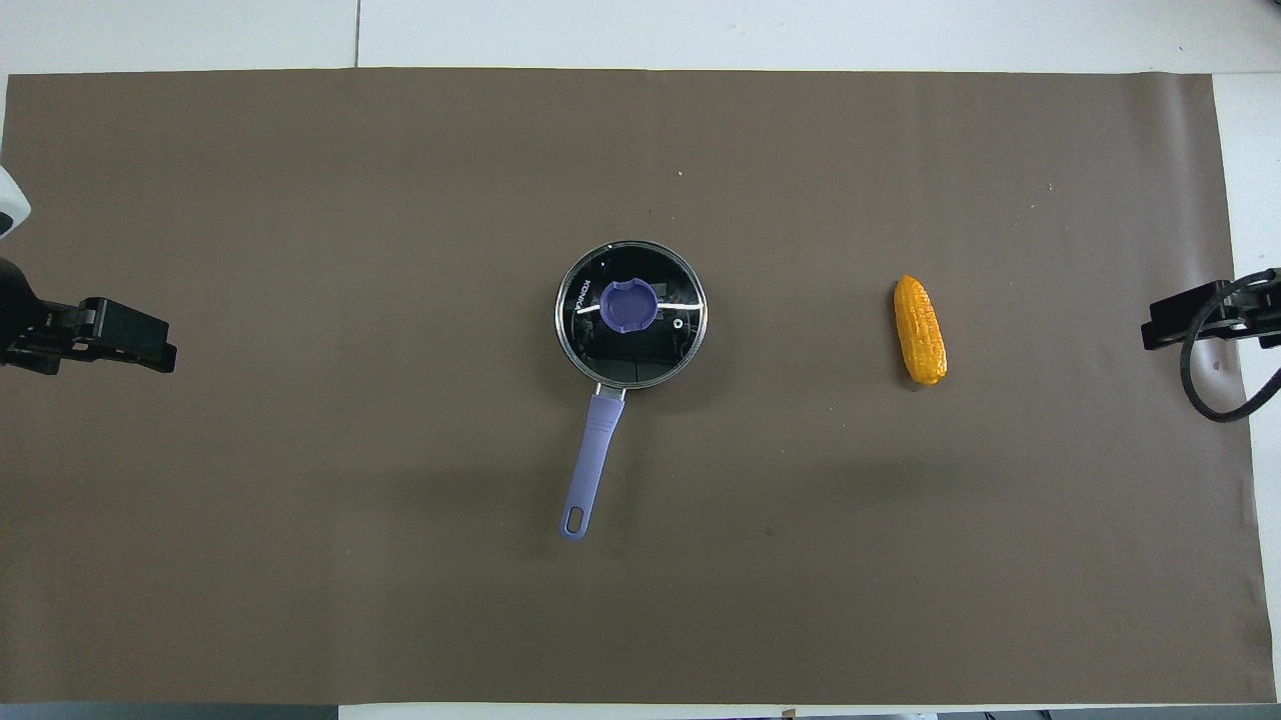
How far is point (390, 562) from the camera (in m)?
0.829
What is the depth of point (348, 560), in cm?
82.2
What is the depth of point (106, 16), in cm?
92.2
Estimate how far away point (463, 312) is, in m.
0.864
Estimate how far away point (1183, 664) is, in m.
0.814
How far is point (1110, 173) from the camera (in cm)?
88.3
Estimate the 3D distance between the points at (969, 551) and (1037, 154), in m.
0.513
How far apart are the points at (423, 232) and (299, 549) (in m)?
0.416
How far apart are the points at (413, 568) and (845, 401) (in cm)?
56.6
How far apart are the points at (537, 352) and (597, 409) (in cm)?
13.5
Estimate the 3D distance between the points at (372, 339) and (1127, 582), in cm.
96.6
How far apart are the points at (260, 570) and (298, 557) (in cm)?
4.6
